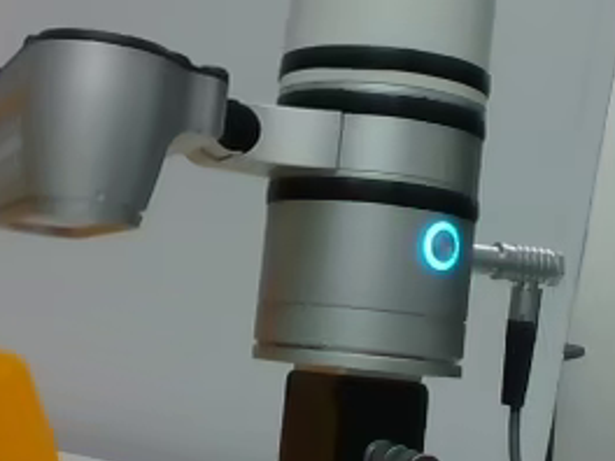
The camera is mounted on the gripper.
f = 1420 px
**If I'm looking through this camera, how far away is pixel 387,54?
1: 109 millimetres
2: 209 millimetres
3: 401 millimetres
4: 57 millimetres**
3

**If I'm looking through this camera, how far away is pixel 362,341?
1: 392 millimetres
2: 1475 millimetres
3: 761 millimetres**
1

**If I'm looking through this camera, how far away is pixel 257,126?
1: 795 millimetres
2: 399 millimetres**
2

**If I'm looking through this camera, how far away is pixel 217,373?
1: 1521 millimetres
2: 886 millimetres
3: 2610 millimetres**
2

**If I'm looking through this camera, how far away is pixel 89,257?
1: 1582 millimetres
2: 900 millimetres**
2

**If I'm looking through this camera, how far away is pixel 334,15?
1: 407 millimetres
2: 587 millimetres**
1

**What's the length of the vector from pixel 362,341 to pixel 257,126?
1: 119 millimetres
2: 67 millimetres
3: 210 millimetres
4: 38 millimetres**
2

